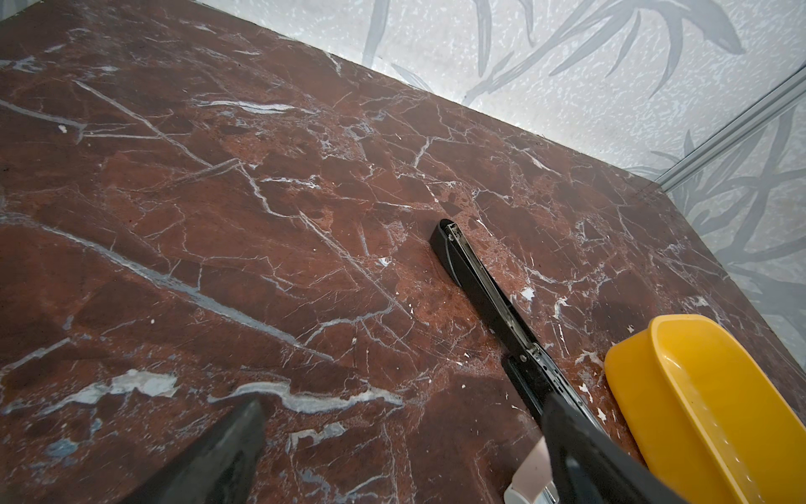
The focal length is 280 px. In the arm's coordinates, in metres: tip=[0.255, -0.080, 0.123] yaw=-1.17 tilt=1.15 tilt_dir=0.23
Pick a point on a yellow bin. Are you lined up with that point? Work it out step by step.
Yellow bin: pixel (718, 429)
Going straight down, the gripper lands at: (331, 448)
Error right in the picture ≈ 0.430 m
Error up in the picture ≈ 0.024 m
Picture right, in the arm's axes = (cos(yaw), sin(yaw)) = (cos(-1.17), sin(-1.17)) = (0.390, -0.921)
Picture up, in the arm's axes = (-sin(yaw), cos(yaw)) = (0.921, 0.390)
Move = error right * picture right + error up * picture up = 0.430 * (0.390, -0.921) + 0.024 * (0.921, 0.390) = (0.190, -0.387) m
Target = tip + move = (0.255, -0.080) + (0.190, -0.387) = (0.445, -0.467) m
Length of the move = sqrt(0.190^2 + (-0.387)^2) = 0.431 m
Lined up (within 0.02 m)? 0.431 >= 0.02, so no
